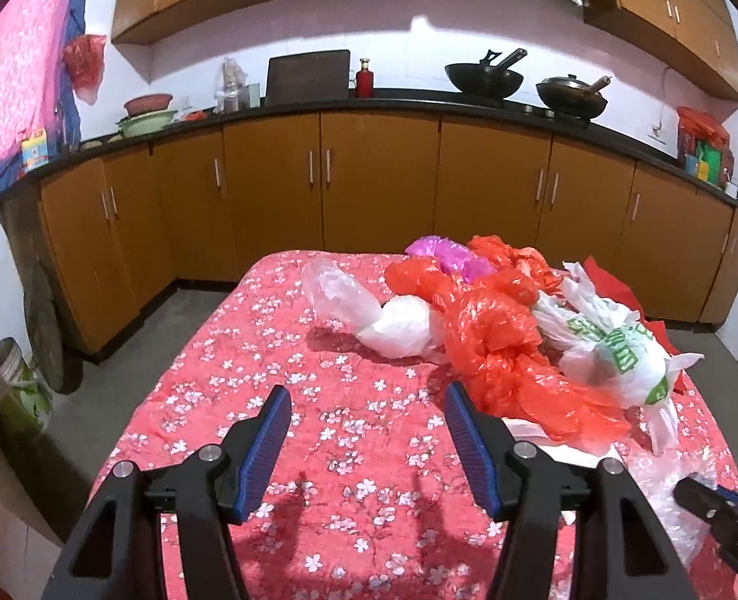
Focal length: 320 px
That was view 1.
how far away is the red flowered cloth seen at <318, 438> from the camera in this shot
About 19.1 cm.

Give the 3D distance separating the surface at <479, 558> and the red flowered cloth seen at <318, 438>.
About 12.6 cm.

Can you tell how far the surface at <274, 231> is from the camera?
About 111.6 cm.

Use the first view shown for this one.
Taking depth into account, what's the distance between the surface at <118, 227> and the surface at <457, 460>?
About 129.9 cm.

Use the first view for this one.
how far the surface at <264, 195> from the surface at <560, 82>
About 123.8 cm.

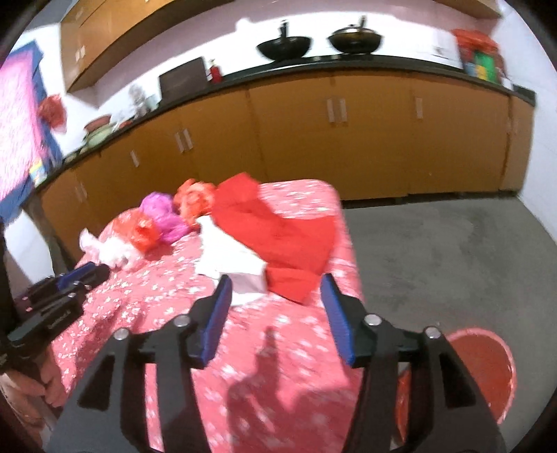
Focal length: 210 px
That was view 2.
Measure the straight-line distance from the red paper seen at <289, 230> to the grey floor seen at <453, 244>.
About 96.0 cm.

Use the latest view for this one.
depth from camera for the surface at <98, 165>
About 104.5 cm.

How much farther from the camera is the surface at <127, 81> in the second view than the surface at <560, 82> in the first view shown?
33.4 cm.

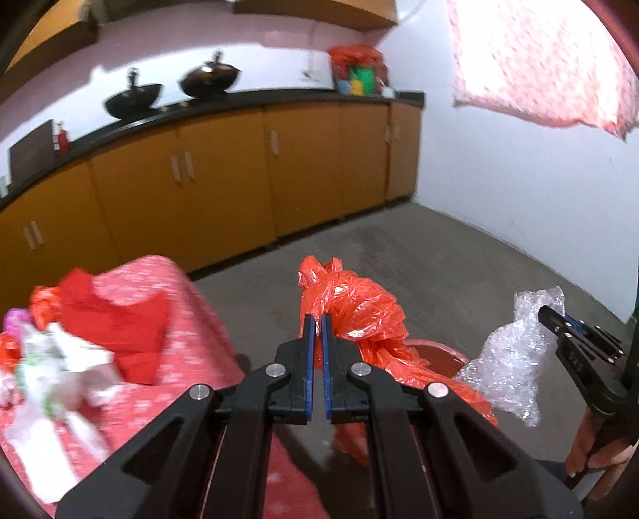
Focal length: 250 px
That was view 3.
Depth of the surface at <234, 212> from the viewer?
About 103.4 cm.

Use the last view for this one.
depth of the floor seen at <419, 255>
About 119.0 cm.

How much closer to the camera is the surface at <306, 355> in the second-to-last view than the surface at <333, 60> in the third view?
119.4 cm.

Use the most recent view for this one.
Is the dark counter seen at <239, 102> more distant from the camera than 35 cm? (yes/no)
Yes.

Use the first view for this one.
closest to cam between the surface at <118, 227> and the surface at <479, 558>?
The surface at <479, 558>.

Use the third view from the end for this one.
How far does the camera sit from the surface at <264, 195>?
About 104.5 cm.

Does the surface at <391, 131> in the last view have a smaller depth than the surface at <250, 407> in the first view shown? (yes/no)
No.

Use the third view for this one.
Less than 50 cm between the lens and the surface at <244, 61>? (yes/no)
No.

